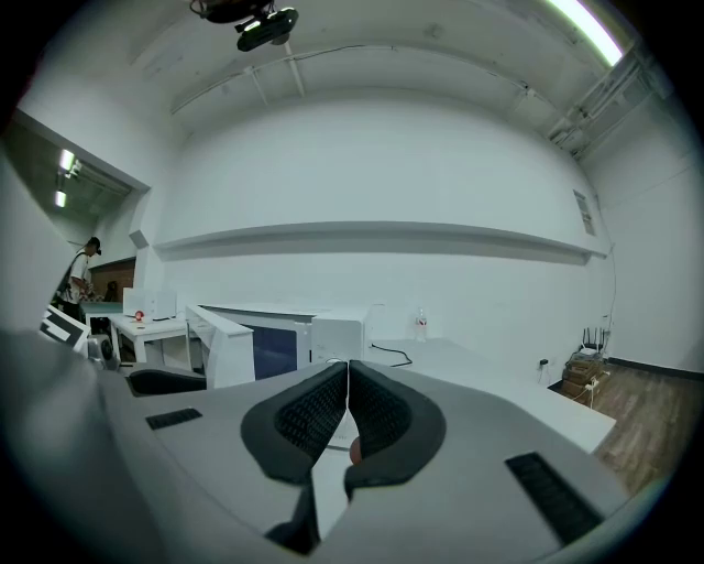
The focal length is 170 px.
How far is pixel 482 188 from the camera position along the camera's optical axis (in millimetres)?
921

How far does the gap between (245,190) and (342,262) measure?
36.22 inches

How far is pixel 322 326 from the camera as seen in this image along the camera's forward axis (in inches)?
9.55

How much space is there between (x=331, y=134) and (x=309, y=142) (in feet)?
0.587

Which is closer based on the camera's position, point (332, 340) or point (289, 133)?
point (332, 340)

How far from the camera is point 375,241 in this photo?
41.78 inches

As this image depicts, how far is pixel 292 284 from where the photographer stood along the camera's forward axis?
1069 mm

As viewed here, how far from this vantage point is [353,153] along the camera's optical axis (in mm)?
1002

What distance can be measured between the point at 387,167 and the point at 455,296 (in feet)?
3.185

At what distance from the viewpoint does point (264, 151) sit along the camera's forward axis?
1.060 meters

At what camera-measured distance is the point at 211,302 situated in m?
1.103

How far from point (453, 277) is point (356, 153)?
42.39 inches

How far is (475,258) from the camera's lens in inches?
39.70

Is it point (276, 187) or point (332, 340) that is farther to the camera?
point (276, 187)

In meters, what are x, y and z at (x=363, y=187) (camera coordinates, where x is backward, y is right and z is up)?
(-0.968, 0.076, 0.574)

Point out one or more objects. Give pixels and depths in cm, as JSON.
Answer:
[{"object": "microwave", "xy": [330, 331], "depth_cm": 24.0}]

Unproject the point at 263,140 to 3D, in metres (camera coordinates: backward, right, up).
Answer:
(-1.078, -0.753, 1.186)

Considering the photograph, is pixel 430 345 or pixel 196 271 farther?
pixel 196 271
